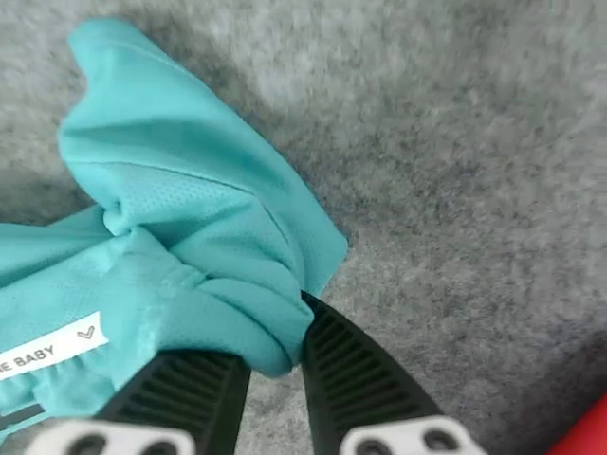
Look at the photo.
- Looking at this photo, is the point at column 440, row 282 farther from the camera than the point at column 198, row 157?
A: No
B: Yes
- B
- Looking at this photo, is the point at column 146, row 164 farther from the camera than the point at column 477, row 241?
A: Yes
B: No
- B
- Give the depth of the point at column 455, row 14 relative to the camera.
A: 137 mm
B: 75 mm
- A
